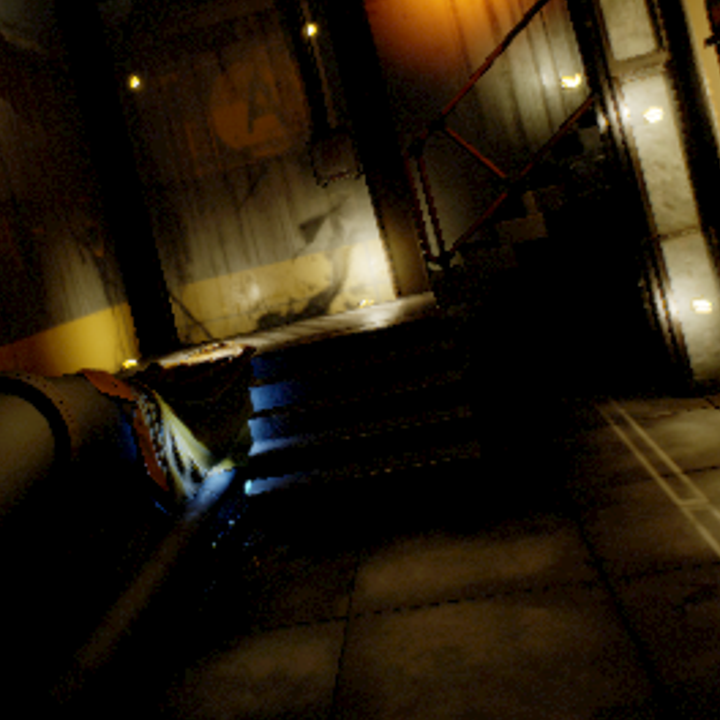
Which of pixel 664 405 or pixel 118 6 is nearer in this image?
pixel 664 405

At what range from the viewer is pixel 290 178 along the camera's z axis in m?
11.0

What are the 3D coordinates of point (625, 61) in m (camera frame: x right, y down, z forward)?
(2.37, -2.76, 8.06)

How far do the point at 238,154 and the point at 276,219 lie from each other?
3.25 ft

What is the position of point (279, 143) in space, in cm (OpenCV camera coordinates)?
(-106, -283, 1095)

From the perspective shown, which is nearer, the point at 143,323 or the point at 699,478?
the point at 699,478

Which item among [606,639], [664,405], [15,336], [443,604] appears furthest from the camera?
[664,405]

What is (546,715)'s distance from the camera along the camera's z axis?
428 cm

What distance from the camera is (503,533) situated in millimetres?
6391

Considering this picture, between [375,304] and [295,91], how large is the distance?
2.89 metres

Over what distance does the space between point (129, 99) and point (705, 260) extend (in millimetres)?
7104

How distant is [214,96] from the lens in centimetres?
1089

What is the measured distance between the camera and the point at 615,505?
6.47 meters

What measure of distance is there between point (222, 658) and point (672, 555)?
2688mm

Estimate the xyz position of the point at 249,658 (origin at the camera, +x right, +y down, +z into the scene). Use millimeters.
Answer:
(-681, 1693, 5308)

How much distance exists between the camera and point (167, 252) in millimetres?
11310

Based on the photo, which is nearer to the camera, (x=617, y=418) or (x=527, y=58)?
(x=617, y=418)

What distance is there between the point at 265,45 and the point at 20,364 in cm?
531

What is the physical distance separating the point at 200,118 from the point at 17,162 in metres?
2.94

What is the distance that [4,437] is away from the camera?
5.27 m

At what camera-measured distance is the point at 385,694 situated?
4.68m

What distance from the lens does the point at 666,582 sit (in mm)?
5272

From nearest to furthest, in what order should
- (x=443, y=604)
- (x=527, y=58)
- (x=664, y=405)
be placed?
(x=443, y=604) < (x=664, y=405) < (x=527, y=58)
